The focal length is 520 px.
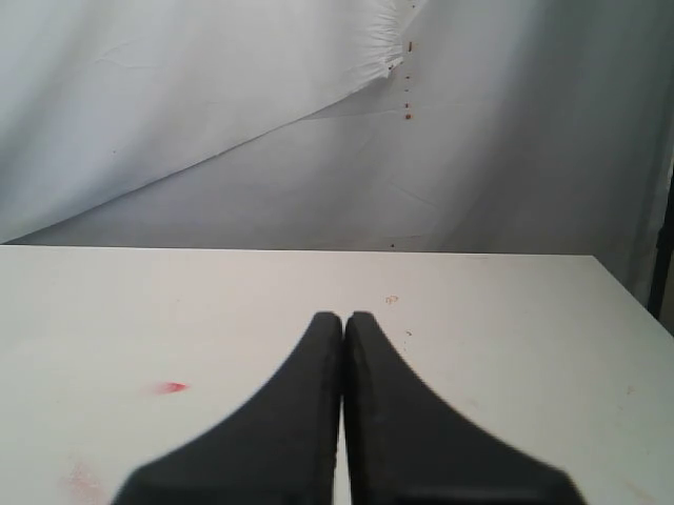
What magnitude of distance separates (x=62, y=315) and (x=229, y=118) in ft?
1.565

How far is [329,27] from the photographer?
85.9cm

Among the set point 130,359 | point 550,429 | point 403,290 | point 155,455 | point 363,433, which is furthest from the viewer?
point 403,290

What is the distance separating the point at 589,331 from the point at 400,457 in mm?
549

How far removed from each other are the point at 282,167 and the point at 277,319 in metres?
0.455

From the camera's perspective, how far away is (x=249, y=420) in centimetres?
7.1

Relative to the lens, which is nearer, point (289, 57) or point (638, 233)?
point (289, 57)

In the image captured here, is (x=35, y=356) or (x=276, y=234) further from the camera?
(x=276, y=234)

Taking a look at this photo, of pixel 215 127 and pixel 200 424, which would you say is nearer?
pixel 200 424

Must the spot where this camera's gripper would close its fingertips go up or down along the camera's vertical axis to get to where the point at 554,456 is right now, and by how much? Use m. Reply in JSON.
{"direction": "down", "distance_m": 0.133}

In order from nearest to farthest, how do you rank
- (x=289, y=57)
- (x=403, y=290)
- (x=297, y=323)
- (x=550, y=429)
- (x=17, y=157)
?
(x=550, y=429), (x=297, y=323), (x=403, y=290), (x=289, y=57), (x=17, y=157)

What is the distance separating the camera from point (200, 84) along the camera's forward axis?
2.967 ft

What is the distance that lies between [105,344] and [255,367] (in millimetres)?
156

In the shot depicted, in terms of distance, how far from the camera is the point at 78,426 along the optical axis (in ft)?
1.355

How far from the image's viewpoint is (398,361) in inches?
3.65

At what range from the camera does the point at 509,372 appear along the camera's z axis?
1.568 ft

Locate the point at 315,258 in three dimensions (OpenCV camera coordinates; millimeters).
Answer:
(-28, 36, 698)

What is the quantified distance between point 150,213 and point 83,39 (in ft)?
1.040

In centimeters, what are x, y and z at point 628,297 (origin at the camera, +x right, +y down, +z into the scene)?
(33.9, 7.6, 60.7)

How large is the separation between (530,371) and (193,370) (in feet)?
1.013

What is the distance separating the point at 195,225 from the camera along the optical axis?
100.2 cm

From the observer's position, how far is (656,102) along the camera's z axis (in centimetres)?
89.4

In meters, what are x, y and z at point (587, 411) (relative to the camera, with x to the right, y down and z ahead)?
(0.207, 0.149, 0.432)

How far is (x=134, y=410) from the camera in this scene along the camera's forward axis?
0.430 metres

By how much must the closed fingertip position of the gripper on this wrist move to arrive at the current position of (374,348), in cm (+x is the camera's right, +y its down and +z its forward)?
(0.6, -1.2, -2.4)

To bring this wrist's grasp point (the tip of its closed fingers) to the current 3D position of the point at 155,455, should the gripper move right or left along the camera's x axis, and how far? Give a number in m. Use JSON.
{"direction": "left", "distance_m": 0.135}

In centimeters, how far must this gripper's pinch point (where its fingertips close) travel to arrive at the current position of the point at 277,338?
41.6
